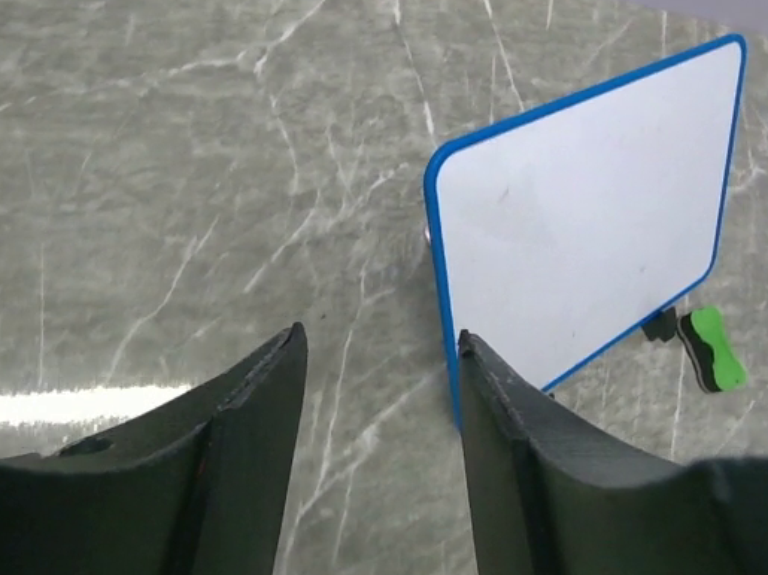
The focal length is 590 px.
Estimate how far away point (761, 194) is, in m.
0.623
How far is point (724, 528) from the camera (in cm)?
3.6
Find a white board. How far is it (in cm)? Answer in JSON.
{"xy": [576, 210], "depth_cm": 37.1}
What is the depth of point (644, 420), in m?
0.481
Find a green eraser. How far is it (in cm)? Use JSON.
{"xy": [719, 367], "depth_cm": 50.1}
